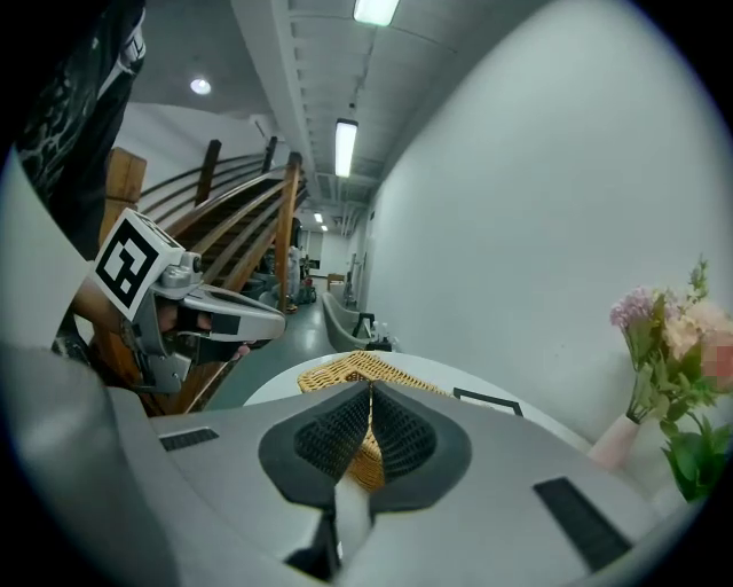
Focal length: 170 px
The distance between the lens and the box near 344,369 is 24.1 centimeters.
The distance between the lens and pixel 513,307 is 42.3 centimeters.
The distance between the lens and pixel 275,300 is 199.1 centimeters.
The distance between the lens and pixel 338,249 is 465.5 centimeters.
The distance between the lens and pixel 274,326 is 16.6 centimeters.
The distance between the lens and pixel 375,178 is 279.7 centimeters.
